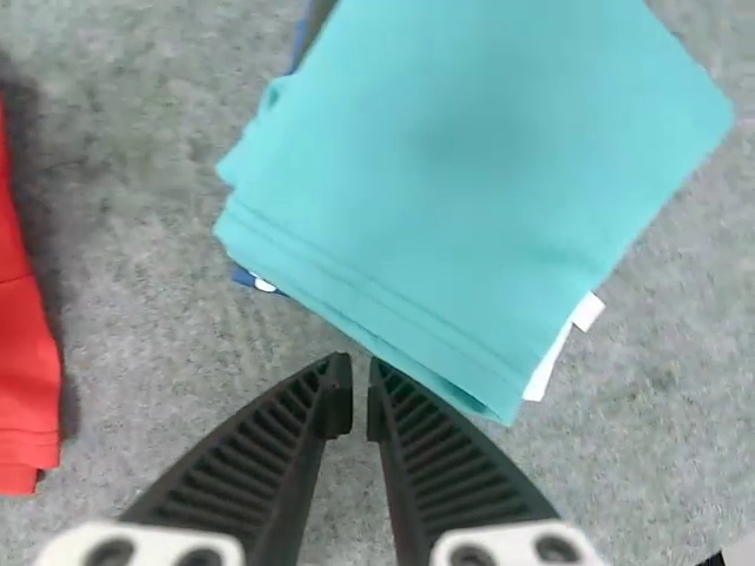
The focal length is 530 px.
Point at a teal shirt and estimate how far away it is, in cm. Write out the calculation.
Location: (472, 201)
Endpoints: (316, 40), (616, 263)
Span in pixels = sqrt((616 - 316)^2 + (263 - 40)^2) = 374 px
Physical span ≈ 13.9 cm
Depth = focal length * physical span / span in pixels = 530 * 13.9 / 374 = 19.7 cm
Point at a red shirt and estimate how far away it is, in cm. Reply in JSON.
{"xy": [24, 389], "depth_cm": 25.9}
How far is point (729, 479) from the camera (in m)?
0.302
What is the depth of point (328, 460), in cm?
28.0
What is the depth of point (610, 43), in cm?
19.4
